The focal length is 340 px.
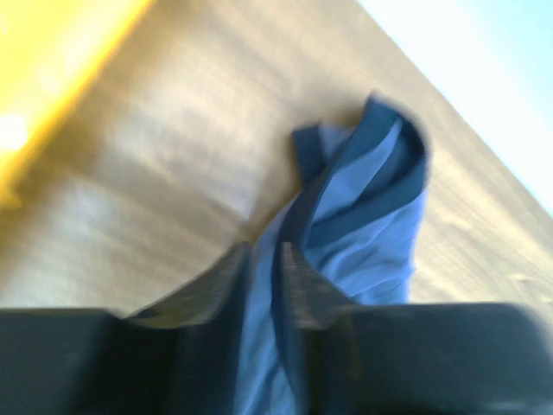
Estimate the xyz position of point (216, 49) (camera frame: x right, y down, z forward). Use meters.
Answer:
(-0.031, -0.081, 0.168)

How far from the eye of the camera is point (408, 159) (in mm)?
194

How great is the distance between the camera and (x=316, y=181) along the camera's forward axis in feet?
0.584

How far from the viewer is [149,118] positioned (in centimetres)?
15.9

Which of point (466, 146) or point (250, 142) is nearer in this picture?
point (250, 142)

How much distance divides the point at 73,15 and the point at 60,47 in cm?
1.5

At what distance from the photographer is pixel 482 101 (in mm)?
236

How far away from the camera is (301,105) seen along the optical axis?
0.188 metres

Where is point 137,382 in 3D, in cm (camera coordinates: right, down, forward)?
(-1.6, 2.0, 3.9)

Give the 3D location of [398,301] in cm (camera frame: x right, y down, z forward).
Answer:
(7.7, 5.7, 21.8)

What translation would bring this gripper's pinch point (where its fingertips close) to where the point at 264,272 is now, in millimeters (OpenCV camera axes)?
(-2, 17, 35)

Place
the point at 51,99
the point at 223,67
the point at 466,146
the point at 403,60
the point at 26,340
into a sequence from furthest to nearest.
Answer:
1. the point at 466,146
2. the point at 403,60
3. the point at 223,67
4. the point at 51,99
5. the point at 26,340

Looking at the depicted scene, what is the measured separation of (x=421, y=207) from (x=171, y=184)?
5.60 inches

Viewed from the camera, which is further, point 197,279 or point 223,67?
point 223,67

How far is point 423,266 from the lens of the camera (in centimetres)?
23.2

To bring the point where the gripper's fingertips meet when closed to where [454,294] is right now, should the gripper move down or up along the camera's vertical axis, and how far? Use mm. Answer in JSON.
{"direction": "down", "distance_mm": 44}

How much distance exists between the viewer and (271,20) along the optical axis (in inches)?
6.96

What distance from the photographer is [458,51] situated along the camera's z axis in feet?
0.715

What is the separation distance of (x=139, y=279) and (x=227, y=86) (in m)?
0.106

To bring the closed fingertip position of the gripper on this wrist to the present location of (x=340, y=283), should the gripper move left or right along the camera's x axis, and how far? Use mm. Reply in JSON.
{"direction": "right", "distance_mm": 42}

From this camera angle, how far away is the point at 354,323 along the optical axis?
33 mm

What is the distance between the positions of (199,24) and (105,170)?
0.083 m

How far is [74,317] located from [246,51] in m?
0.168

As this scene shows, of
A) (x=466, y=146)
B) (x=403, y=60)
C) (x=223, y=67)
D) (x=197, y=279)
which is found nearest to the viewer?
(x=197, y=279)

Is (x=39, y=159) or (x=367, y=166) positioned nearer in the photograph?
(x=39, y=159)

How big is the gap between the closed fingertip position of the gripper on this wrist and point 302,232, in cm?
2.5

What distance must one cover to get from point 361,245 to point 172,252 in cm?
10.5
